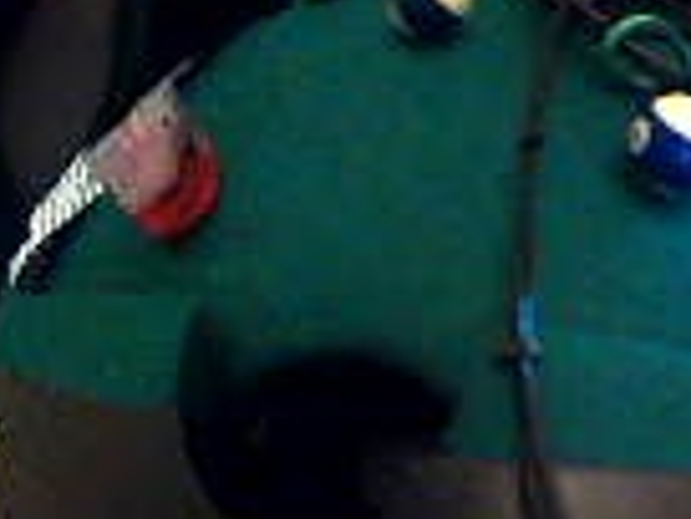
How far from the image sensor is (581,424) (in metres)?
0.138

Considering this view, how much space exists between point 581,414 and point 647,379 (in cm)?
3.7

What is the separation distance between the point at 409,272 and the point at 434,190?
0.051 m

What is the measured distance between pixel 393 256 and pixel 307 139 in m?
0.109

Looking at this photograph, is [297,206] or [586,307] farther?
[297,206]

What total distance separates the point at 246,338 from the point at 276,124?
0.148 m

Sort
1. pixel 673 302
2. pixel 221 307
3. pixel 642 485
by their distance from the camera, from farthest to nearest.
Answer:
1. pixel 221 307
2. pixel 673 302
3. pixel 642 485

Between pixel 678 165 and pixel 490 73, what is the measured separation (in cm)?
14.6

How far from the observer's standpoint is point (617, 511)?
0.362ft

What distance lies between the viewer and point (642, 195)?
200 mm

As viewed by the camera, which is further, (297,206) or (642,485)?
(297,206)

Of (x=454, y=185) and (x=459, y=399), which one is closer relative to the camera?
(x=459, y=399)

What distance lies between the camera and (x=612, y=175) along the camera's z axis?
0.692ft

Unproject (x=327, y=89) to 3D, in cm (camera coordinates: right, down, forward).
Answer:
(-2.3, -11.9, 29.6)

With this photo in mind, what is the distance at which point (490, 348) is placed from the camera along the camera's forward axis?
172 mm

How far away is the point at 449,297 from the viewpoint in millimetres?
191

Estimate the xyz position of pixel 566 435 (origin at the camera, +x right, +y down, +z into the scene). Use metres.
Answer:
(0.085, 0.069, 0.138)

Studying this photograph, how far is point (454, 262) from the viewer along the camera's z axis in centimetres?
20.0

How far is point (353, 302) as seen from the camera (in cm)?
20.2

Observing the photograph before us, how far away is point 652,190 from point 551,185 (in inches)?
2.43

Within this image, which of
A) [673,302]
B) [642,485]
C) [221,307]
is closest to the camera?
[642,485]

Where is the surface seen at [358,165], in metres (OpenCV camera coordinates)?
(0.004, -0.054, 0.247)

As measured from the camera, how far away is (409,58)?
0.969ft
